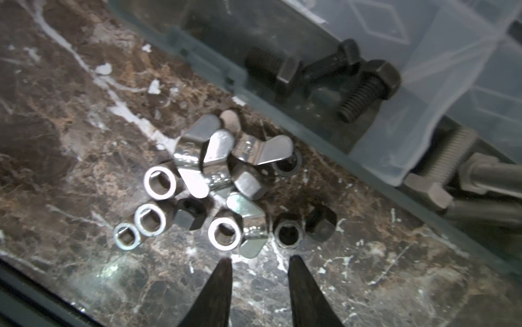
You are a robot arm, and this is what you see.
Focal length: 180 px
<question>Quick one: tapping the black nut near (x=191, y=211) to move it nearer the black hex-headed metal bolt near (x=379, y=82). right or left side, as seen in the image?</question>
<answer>left</answer>
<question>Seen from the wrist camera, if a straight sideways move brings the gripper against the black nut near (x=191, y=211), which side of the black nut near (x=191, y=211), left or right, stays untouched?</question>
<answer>left</answer>
